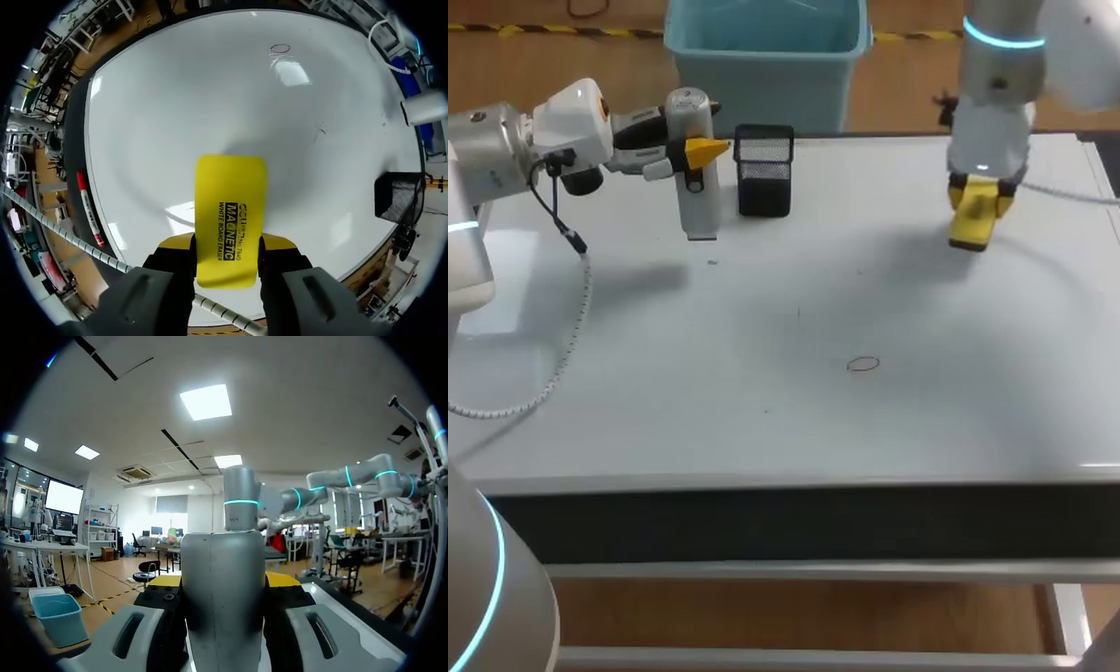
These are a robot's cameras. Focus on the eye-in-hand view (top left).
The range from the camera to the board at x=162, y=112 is 168 mm.
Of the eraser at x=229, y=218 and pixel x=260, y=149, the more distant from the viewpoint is pixel x=260, y=149.
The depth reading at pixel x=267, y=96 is 164 mm.
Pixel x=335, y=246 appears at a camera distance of 160 mm.
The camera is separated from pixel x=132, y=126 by 169 mm.
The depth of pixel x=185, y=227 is 166 mm.
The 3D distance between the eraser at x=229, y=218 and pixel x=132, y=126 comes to 181 mm.
